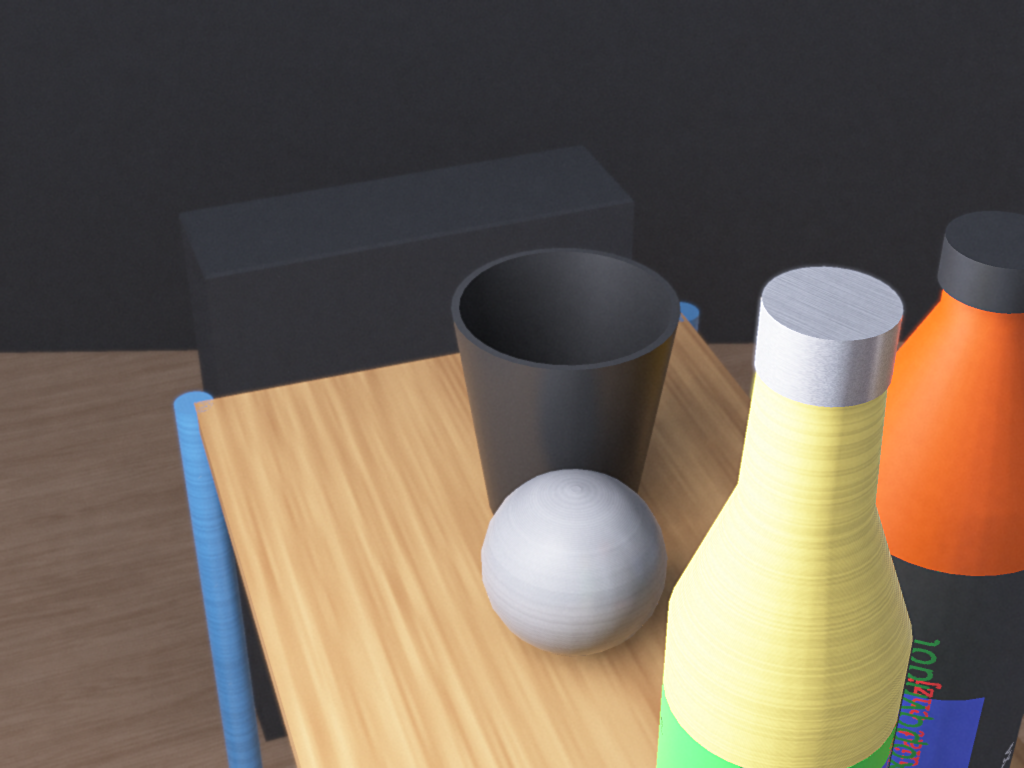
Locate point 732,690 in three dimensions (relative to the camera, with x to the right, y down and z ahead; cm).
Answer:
(5.2, 7.2, 37.3)

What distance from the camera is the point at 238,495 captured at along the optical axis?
653mm

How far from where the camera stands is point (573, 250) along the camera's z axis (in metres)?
0.632

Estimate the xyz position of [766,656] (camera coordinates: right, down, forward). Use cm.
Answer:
(5.9, 6.3, 36.7)

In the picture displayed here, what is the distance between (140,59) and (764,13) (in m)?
1.192

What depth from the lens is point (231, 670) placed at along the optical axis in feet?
2.593

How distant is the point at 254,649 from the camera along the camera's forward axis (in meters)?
2.374

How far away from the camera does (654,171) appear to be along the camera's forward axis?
3.182m

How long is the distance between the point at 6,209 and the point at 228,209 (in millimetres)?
1241

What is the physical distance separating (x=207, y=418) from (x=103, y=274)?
2705mm

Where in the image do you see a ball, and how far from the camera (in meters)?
(574, 562), 0.535 meters

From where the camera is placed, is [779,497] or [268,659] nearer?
[779,497]

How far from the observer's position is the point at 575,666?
57.2 cm

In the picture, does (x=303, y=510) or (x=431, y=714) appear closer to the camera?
(x=431, y=714)

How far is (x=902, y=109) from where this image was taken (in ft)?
10.219

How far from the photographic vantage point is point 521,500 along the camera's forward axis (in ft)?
1.816

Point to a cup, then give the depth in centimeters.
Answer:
[563, 329], 64.7 centimeters

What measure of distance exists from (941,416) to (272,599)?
0.942 ft

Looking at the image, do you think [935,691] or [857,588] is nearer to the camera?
[857,588]
